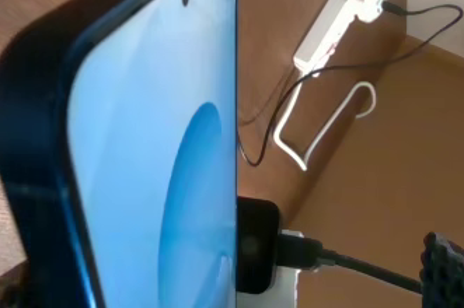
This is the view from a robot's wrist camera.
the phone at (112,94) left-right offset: 0.015 metres to the left.
